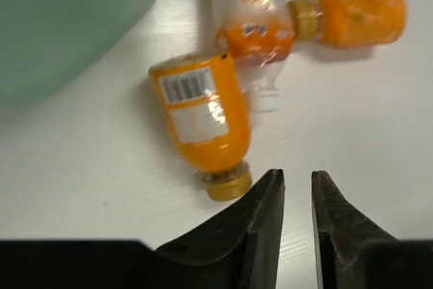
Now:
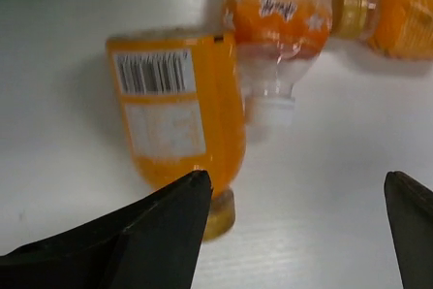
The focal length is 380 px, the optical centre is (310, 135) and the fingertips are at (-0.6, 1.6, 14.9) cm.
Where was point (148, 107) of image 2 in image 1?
[187, 109]
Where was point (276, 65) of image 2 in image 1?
[260, 68]
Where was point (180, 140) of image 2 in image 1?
[211, 127]
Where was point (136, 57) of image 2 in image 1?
[175, 77]
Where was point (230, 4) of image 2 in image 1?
[223, 32]
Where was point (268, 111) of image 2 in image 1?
[261, 100]
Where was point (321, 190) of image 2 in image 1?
[308, 151]
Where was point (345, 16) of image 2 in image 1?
[301, 25]
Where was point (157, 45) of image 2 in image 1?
[188, 67]
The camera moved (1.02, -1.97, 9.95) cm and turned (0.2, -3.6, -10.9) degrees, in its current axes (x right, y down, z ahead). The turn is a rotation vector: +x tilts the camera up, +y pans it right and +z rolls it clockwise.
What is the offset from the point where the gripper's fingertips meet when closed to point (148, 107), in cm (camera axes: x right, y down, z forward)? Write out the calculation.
Same point in image 1: (187, 109)
Lens distortion: small
With the camera's turn undone = (187, 109) rotated by (-0.2, 3.6, 10.9) degrees = (220, 91)
Shift in x = 220 - 148 = 72 px
Pixels from centre = 220 - 310 = -90 px
Depth = (focal length * move right - pixels from centre * move ahead) / shift = (380 * 1.02 - (-90) * 9.95) / 72 = (387.6 - (-895.5)) / 72 = 1283.1 / 72 = 17.8 cm
Right of the camera = (x - centre x) * depth / focal length = (148 - 310) * 17.8 / 380 = -7.6 cm
Down from the camera = (y - centre y) * depth / focal length = (107 - 135) * 17.8 / 380 = -1.3 cm
From the fingertips = (right, down, depth) - fingertips = (-7.6, -1.3, 17.8) - (-0.6, 1.6, 14.9) = (-7.0, -2.9, 2.9) cm
Would closing now pinch that exact spot? no
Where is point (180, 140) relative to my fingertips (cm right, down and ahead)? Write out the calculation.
Same point in image 1: (211, 127)
Lens distortion: small
With the camera's turn undone = (211, 127) rotated by (-0.2, 3.6, 10.9) degrees = (239, 112)
Shift in x = 239 - 180 = 59 px
Pixels from centre = 239 - 310 = -71 px
Depth = (focal length * move right - pixels from centre * move ahead) / shift = (380 * 1.02 - (-71) * 9.95) / 59 = (387.6 - (-706.45)) / 59 = 1094.05 / 59 = 18.5 cm
Right of the camera = (x - centre x) * depth / focal length = (180 - 310) * 18.5 / 380 = -6.3 cm
Down from the camera = (y - centre y) * depth / focal length = (140 - 135) * 18.5 / 380 = 0.2 cm
From the fingertips = (right, down, depth) - fingertips = (-6.3, 0.2, 18.5) - (-0.6, 1.6, 14.9) = (-5.7, -1.4, 3.6) cm
Would closing now pinch that exact spot? no
